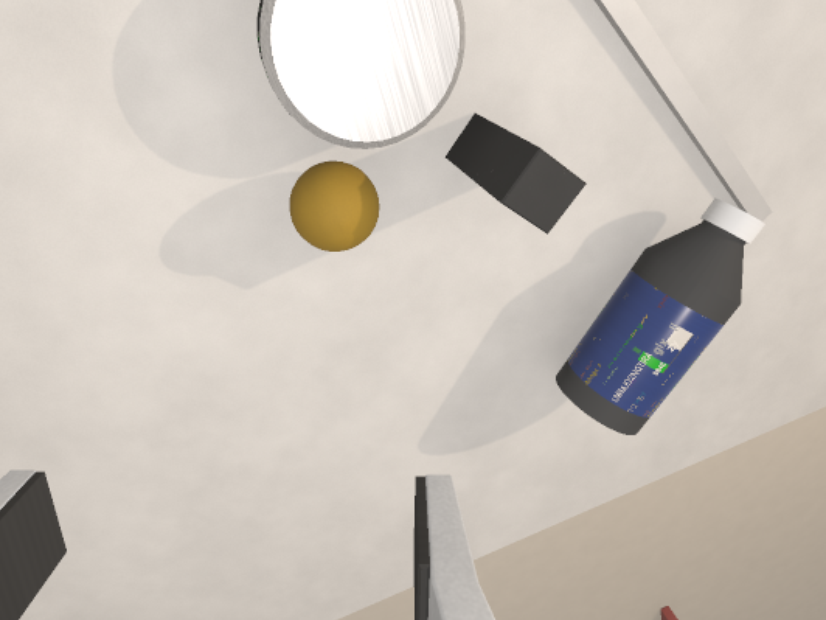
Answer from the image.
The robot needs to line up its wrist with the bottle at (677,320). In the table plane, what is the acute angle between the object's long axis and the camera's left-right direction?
approximately 61°
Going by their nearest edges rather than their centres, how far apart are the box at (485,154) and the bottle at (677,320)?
approximately 10 centimetres
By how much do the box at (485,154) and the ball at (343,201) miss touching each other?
approximately 4 centimetres
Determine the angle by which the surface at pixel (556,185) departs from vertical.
approximately 90°
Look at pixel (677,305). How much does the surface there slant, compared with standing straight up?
approximately 47°
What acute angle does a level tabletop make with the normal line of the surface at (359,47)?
approximately 90°
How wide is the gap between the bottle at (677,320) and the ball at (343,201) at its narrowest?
approximately 16 centimetres
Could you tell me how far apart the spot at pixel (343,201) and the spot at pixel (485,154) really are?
approximately 7 centimetres
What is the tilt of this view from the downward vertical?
approximately 34°
